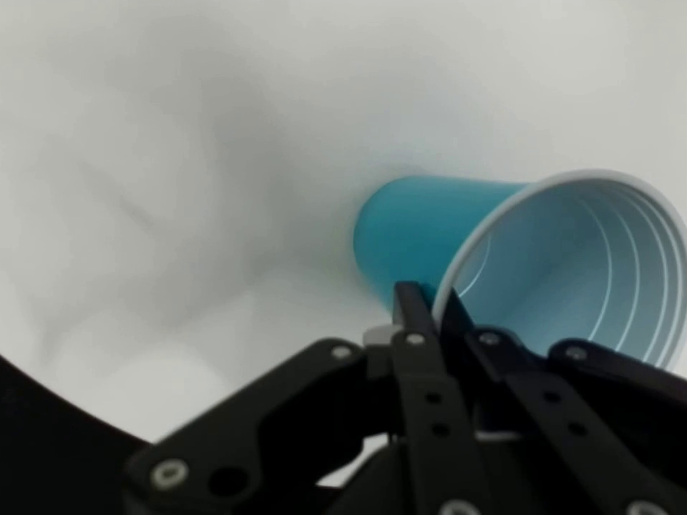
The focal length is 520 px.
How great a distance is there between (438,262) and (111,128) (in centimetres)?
18.6

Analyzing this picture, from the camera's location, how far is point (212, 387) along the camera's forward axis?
31.4cm

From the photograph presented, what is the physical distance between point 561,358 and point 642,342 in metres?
0.089

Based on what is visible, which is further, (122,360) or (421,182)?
(122,360)

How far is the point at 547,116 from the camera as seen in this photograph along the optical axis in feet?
0.884

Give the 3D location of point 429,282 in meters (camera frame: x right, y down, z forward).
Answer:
(0.026, 0.008, 0.163)

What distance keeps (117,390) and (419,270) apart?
22.3 centimetres

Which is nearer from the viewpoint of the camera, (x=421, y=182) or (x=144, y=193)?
(x=421, y=182)

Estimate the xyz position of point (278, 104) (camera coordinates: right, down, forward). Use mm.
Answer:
(-32, -76, 260)

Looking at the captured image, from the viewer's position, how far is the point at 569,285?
0.217 m

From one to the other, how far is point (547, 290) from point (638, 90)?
4.80 inches

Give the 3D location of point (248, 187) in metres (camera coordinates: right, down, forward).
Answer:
(-0.050, -0.037, 0.273)

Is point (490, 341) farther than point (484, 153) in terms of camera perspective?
No

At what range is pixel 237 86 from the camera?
256mm

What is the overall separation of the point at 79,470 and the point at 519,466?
665mm

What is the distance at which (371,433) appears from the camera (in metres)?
0.127

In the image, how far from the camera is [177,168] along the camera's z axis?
267 mm

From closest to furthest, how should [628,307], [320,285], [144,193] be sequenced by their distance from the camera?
1. [628,307]
2. [144,193]
3. [320,285]

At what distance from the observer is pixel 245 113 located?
0.260 m

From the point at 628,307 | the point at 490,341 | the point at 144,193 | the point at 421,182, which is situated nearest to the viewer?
the point at 490,341

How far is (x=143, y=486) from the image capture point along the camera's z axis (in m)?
0.080

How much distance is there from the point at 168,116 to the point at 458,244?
171 millimetres

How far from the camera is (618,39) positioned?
0.259 metres
